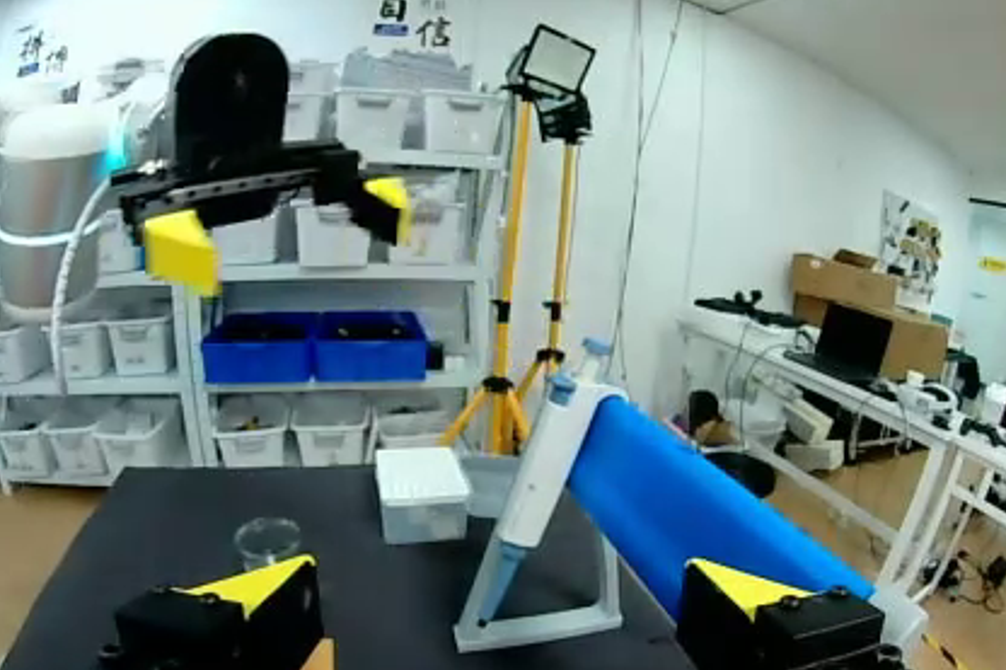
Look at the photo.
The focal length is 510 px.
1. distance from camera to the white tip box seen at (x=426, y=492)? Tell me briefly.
The distance between the lens and the white tip box seen at (x=426, y=492) is 58.3 cm.
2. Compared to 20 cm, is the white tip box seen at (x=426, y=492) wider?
no
